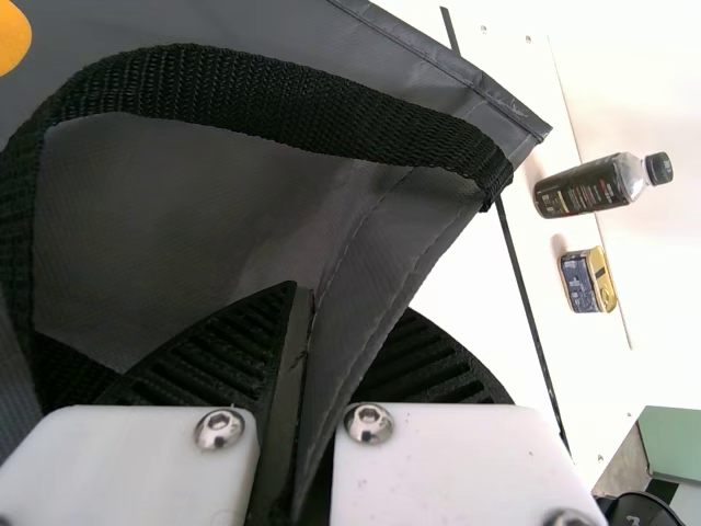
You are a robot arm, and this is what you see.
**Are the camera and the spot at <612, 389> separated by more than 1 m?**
no

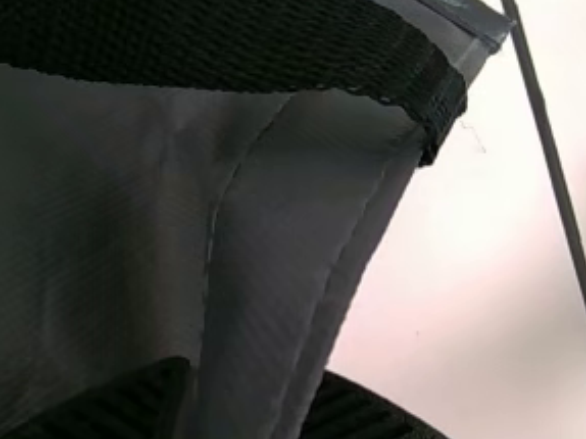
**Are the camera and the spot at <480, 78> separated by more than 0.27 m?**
yes

